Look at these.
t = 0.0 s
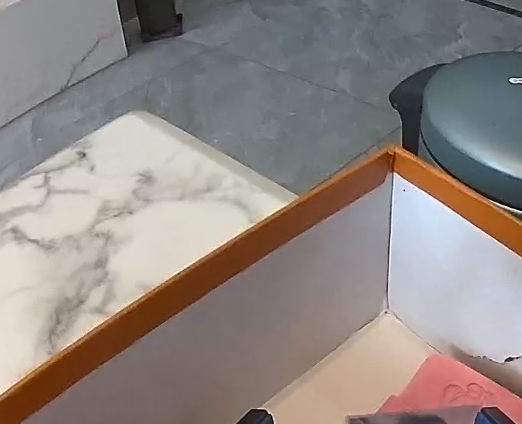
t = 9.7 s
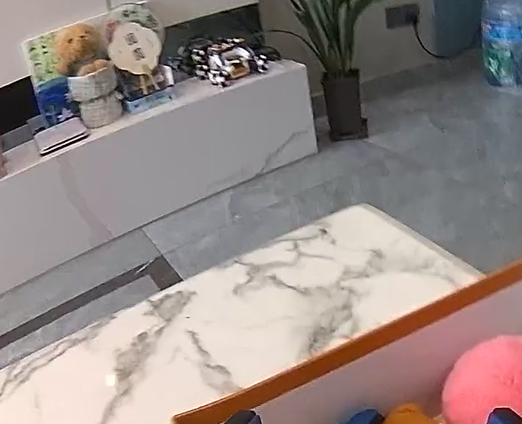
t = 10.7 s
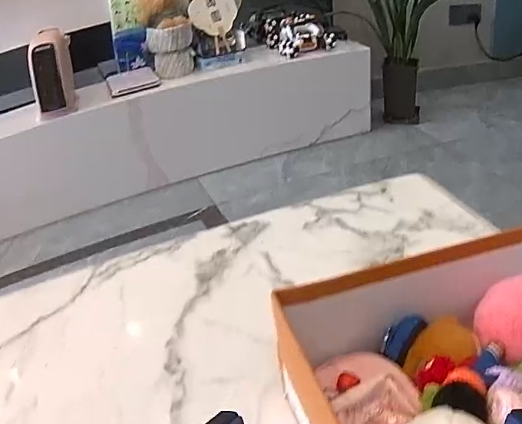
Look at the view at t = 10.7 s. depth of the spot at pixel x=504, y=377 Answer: 13.0 inches
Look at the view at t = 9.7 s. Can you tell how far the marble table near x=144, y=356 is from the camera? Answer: 21.0 inches
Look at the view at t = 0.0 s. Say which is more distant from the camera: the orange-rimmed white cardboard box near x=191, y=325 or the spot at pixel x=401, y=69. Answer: the spot at pixel x=401, y=69
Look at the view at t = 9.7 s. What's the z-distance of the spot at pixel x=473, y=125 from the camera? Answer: 73.6 inches
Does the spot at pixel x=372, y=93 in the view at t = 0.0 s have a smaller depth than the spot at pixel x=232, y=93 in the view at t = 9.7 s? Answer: yes
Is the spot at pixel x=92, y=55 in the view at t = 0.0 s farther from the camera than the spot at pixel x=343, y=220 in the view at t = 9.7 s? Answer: yes
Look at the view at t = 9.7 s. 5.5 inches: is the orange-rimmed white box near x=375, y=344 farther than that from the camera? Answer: yes
